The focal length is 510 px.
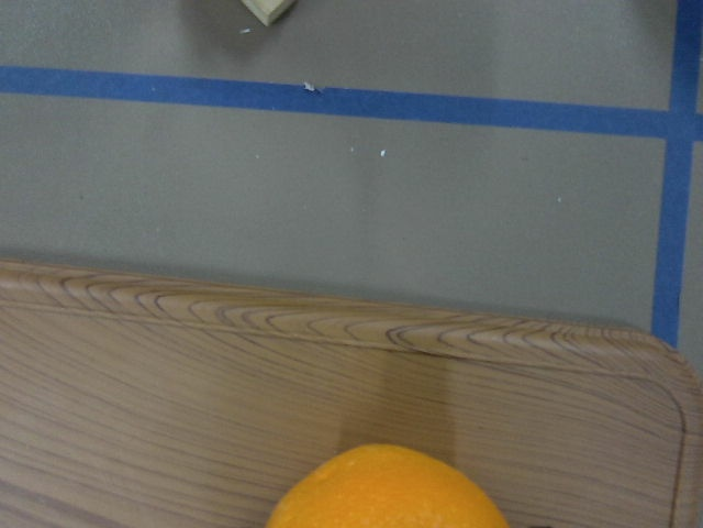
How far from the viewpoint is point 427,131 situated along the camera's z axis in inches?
7.38

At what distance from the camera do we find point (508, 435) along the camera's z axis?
175 mm

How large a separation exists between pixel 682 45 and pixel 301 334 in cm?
17.3

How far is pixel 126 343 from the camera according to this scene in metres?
0.18

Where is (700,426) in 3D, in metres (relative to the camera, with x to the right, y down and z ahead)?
(0.120, 0.055, 0.175)

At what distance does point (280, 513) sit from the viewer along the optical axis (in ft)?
0.47

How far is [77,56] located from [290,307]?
12.3 centimetres

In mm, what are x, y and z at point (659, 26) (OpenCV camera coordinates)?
(112, -87, 185)

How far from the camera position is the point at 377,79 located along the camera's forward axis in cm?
18.7

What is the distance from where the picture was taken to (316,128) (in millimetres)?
188

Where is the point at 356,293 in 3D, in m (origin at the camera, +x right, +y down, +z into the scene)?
(0.002, 0.010, 0.189)

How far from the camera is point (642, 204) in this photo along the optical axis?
187 millimetres

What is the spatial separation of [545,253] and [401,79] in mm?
83

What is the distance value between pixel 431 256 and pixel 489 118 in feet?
0.18

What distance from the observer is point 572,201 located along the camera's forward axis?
187 mm

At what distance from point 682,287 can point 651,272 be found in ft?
0.04

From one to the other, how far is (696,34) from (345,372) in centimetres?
17.6

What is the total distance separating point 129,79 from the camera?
7.44 inches
